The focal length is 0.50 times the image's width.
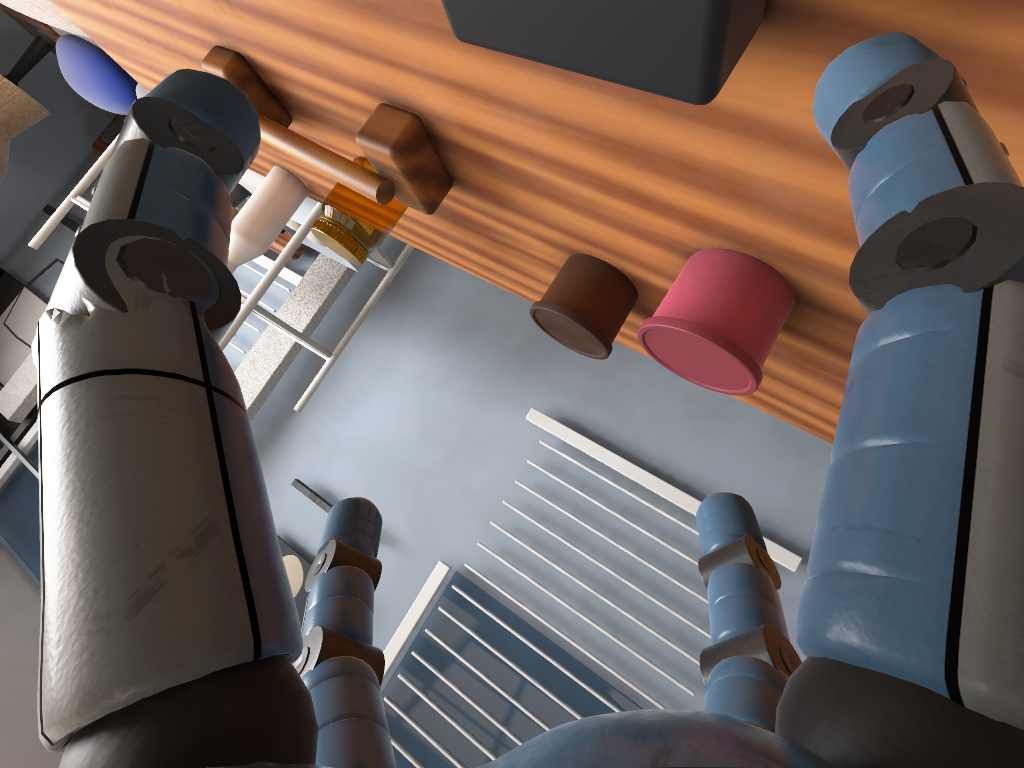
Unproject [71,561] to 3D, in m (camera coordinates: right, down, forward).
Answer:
(-0.037, 0.015, 0.044)

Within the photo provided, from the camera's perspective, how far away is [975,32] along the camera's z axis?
202 millimetres

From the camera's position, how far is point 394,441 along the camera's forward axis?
215.9 cm

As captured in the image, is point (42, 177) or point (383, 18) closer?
point (383, 18)

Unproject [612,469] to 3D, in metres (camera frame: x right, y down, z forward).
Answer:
(0.367, 0.312, 1.915)

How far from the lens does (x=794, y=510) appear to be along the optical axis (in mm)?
1733

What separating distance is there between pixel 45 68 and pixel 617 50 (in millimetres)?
4094

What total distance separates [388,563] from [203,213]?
2103 millimetres

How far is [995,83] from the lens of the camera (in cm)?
21.3

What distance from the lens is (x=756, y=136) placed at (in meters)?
0.30

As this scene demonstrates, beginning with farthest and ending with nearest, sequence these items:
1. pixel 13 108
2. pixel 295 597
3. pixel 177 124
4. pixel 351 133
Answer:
pixel 13 108 > pixel 295 597 > pixel 351 133 > pixel 177 124

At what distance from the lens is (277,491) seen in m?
2.22

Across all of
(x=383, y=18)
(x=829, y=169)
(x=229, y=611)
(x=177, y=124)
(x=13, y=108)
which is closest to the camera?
(x=229, y=611)

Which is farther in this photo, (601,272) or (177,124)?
(601,272)

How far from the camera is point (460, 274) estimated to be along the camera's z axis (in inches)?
92.00

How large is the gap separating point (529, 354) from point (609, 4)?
192.3 centimetres

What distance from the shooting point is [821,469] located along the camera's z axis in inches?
68.96

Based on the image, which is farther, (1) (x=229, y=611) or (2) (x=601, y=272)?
(2) (x=601, y=272)

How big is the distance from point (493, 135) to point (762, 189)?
0.23 metres

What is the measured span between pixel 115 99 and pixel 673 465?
288.9 centimetres

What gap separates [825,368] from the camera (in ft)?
1.60

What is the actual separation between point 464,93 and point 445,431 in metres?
1.77

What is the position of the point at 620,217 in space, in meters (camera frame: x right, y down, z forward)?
(0.094, -0.145, 0.455)
